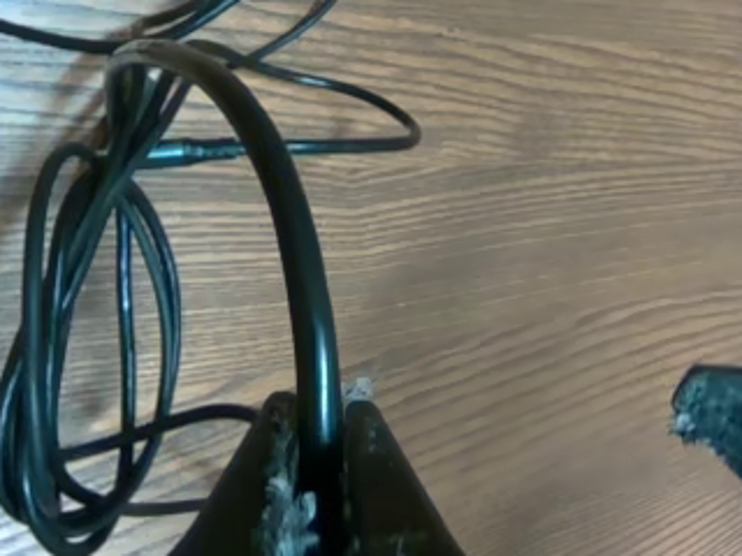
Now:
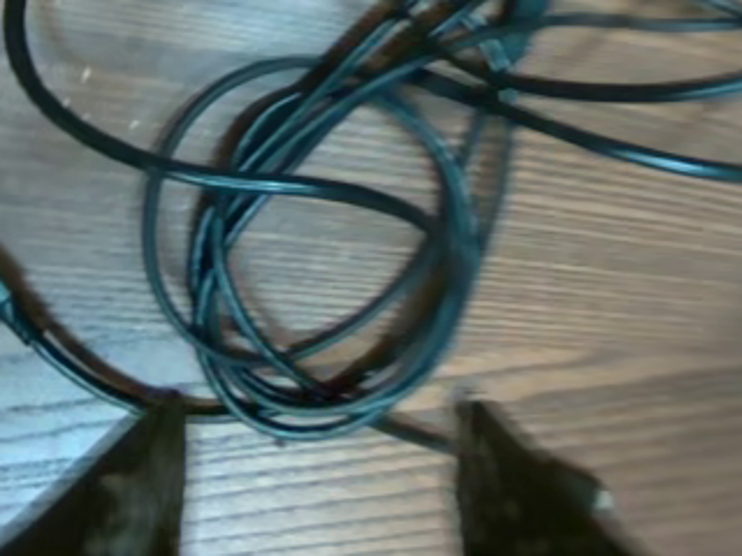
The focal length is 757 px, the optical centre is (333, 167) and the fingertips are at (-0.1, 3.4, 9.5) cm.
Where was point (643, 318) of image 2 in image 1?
[263, 342]
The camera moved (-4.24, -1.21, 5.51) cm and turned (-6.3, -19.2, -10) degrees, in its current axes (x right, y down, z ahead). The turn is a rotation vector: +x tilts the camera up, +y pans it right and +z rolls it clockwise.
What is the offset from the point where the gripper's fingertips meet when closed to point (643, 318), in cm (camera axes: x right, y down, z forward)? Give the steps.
In image 1: (263, 342)
Lens distortion: small
Corrected for the turn = (263, 342) rotated by (6.3, 19.2, 10) degrees = (496, 266)
Parallax in x = 496 - 643 = -147 px
Pixels from centre = 496 - 333 = 163 px
Depth = (focal length × move right - pixels from centre × move ahead) / parallax = (757 × (-4.24) - 163 × 5.51) / (-147) = (-3209.68 - 898.13) / (-147) = -4107.81 / (-147) = 27.9 cm
Right of the camera = (x - centre x) × depth / focal length = (643 - 333) × 27.9 / 757 = 11.4 cm
Down from the camera = (y - centre y) × depth / focal length = (318 - 167) × 27.9 / 757 = 5.6 cm
From the fingertips = (right, down, depth) - fingertips = (11.4, 5.6, 27.9) - (-0.1, 3.4, 9.5) = (11.5, 2.2, 18.4) cm
Is that point where the fingertips would close? no
